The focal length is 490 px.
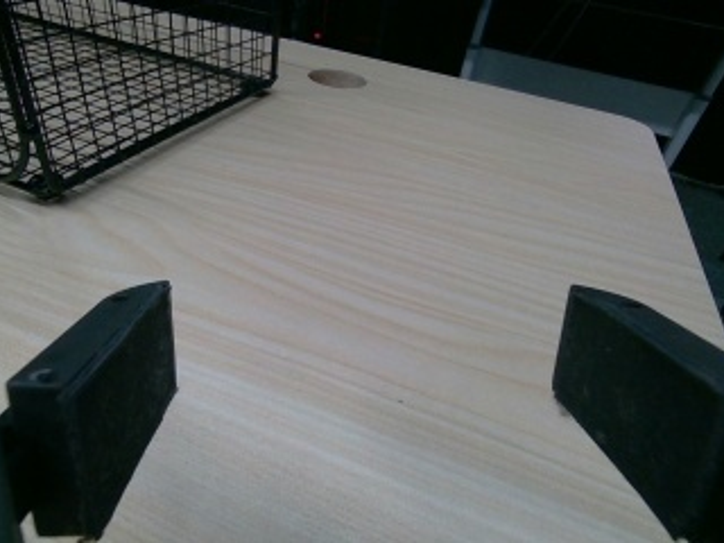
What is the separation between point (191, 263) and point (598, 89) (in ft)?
6.578

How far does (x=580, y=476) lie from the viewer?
0.149 meters

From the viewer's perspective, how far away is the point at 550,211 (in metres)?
0.276

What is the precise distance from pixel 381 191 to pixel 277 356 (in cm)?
13.0

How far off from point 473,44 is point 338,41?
540 millimetres

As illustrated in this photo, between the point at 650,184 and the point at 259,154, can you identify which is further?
the point at 650,184

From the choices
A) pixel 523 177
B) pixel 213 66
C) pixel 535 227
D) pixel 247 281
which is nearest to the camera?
pixel 247 281

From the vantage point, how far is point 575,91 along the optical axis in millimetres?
1880

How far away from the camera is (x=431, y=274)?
214mm

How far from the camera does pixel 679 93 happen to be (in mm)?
1791

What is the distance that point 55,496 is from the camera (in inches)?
2.28

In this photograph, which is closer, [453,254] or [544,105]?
[453,254]

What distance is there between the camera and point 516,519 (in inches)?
5.31

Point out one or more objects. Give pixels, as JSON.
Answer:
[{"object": "basket", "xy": [64, 78]}]

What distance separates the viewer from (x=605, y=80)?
1.834 meters

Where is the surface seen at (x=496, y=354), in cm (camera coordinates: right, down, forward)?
(4.8, 3.0, 18.3)

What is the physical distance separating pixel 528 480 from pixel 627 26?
2.019 m

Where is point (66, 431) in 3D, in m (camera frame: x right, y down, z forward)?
(-0.035, 0.019, 0.055)
